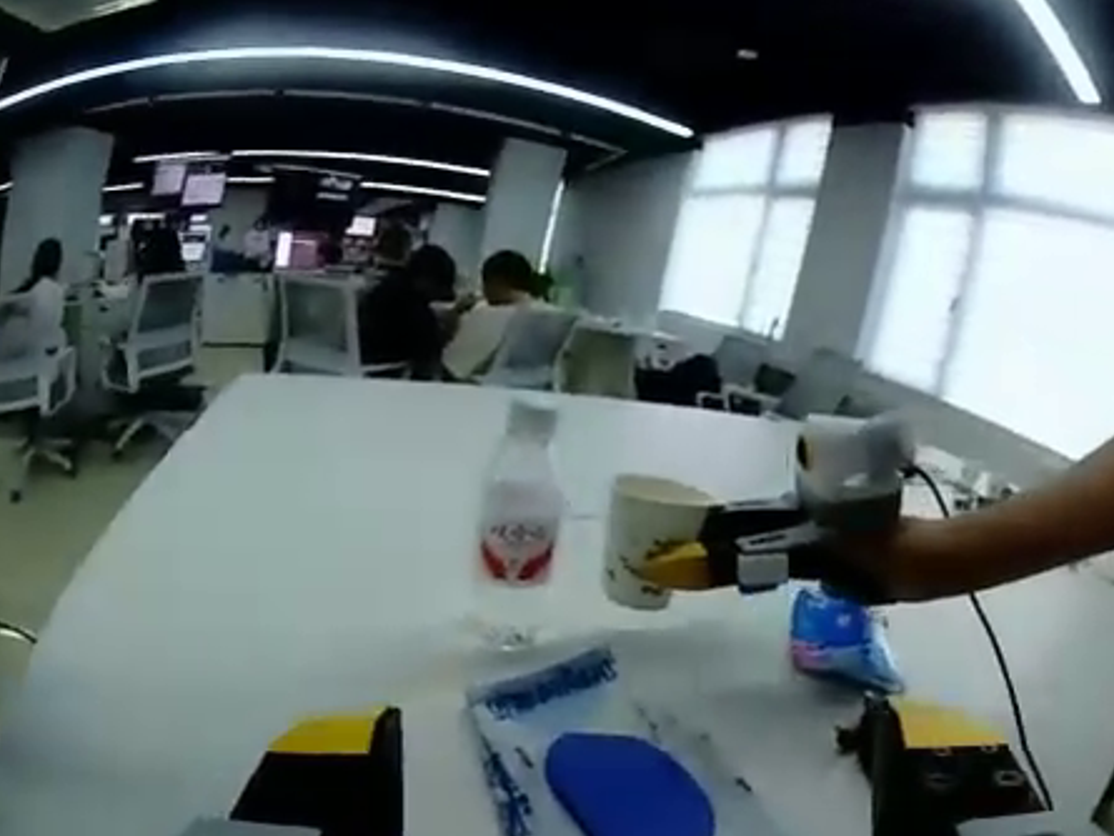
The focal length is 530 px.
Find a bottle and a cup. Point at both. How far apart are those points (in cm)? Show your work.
Bottle: at (519, 519), depth ≈ 31.8 cm
Cup: at (644, 541), depth ≈ 34.6 cm
Offset across the image ≈ 7.9 cm
Depth offset = 34.6 − 31.8 = 2.8 cm
Straight-line distance = √(offset across the image² + depth offset²) = √(7.9² + 2.8²) = 8.4 cm
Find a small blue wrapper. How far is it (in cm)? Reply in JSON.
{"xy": [847, 637], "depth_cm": 43.0}
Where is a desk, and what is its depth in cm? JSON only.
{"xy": [294, 519], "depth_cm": 44.3}
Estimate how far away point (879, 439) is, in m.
0.306
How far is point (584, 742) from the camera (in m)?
0.282
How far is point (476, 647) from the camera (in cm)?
35.8
